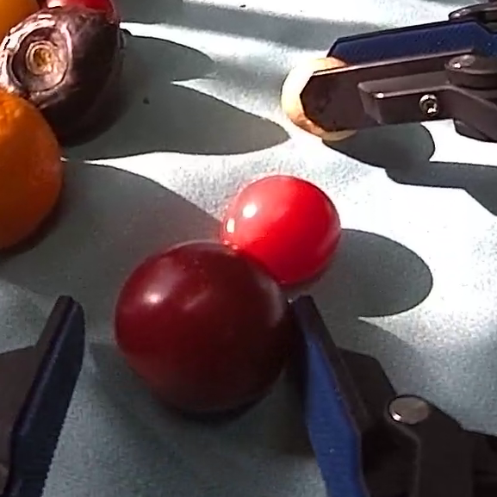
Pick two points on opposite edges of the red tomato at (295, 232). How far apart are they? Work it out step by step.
Real size ≈ 2.9 cm
Endpoints: (240, 192), (331, 259)
Size in pixels = √((331 − 240)² + (259 − 192)²) = 113 px
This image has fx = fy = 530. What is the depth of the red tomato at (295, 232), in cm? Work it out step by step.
Distance = focal length × real size ÷ size in pixels = 530 × 2.9 ÷ 113 = 13.6 cm
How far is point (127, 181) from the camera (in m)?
0.160
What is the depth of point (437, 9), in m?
0.217
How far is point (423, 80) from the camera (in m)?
0.125
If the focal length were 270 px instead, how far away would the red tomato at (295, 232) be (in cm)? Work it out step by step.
Distance = focal length × real size ÷ size in pixels = 270 × 2.9 ÷ 113 = 6.9 cm
